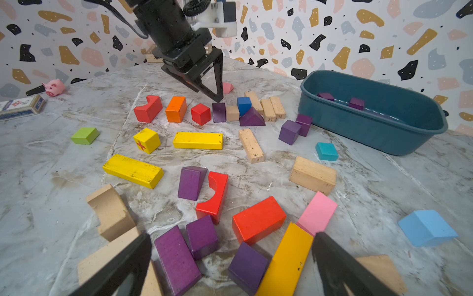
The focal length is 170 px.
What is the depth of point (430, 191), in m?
0.263
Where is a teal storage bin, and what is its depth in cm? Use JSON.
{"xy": [396, 124], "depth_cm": 27.2}
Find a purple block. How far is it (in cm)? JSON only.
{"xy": [181, 269], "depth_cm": 17.0}
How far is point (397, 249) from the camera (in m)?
0.204
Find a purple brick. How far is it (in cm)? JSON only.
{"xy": [201, 228], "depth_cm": 18.4}
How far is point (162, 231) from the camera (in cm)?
21.0
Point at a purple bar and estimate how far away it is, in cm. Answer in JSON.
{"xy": [219, 110], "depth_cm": 36.8}
